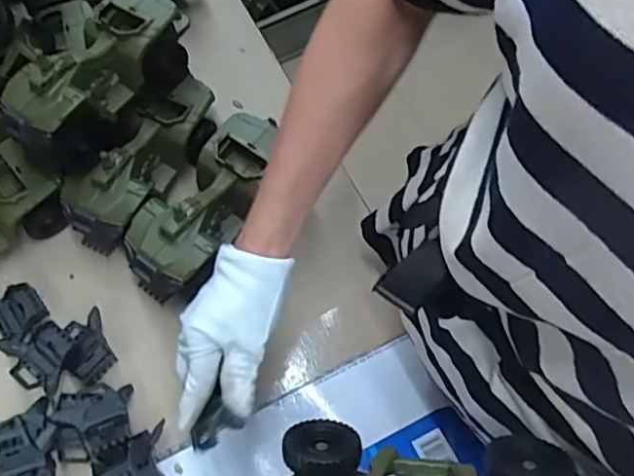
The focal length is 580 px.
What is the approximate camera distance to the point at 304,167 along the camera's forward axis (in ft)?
1.337

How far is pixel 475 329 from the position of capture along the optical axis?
0.373 m

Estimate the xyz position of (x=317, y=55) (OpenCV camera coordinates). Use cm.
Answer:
(-0.1, -12.4, 39.5)

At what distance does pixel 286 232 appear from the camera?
0.417 meters

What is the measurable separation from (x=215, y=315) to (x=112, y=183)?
7.25 inches

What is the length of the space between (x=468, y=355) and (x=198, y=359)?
0.616 ft

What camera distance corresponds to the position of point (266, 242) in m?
0.417

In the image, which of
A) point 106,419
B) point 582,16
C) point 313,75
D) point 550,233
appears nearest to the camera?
point 582,16

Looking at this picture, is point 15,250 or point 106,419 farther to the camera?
point 15,250

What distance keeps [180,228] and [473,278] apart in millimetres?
268

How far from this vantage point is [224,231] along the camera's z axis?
21.47 inches

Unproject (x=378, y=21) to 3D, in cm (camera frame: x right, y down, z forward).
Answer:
(4.0, -14.3, 38.6)

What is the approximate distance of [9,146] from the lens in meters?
0.527

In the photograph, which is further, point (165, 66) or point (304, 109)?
point (165, 66)

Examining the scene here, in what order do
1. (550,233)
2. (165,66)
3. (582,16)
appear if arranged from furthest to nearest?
(165,66) > (550,233) > (582,16)

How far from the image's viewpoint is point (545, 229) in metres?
0.246

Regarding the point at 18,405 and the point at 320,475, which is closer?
the point at 320,475

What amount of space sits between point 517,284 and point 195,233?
295mm

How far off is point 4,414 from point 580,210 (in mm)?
489

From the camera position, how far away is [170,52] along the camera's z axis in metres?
0.537

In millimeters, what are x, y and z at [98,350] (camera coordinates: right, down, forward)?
(-195, 101, 503)

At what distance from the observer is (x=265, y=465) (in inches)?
19.27

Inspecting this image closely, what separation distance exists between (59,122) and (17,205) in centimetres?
10.1
